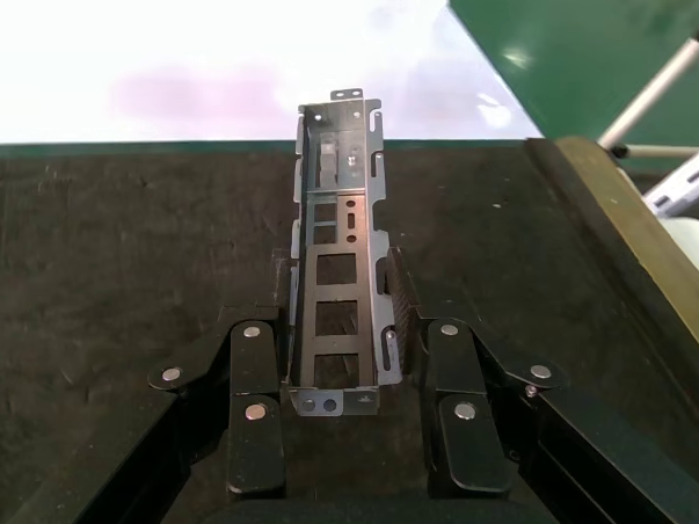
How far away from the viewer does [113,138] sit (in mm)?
397

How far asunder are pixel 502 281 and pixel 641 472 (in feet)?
0.62

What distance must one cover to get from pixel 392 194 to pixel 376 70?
1.112ft

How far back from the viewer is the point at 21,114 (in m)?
0.39

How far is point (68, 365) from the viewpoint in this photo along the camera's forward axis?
0.586 ft

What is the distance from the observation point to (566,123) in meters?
1.62

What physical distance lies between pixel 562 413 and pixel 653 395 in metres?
0.20

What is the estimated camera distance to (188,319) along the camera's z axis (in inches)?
8.05

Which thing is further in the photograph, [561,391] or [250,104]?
[250,104]

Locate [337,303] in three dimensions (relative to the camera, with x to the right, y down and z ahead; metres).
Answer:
(-0.004, 0.014, 0.167)

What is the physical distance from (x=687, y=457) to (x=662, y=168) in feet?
3.54

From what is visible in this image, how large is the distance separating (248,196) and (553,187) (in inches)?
7.64

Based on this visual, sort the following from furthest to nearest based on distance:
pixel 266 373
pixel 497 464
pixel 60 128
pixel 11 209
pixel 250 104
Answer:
pixel 250 104, pixel 60 128, pixel 11 209, pixel 266 373, pixel 497 464

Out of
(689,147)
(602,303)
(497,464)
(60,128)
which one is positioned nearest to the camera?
(497,464)

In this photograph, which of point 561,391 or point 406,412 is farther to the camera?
point 406,412

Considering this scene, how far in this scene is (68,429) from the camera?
16.6cm

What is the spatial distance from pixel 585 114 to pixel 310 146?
1.60 metres

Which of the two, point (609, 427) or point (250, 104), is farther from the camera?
point (250, 104)

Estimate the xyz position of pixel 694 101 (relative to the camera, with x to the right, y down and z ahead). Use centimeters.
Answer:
(75.4, -35.3, 116.1)

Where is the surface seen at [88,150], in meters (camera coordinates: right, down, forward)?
(-0.130, -0.056, 0.241)

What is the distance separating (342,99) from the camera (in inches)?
8.37

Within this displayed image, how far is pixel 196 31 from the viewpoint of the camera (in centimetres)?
51.3

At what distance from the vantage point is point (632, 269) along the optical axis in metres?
0.30
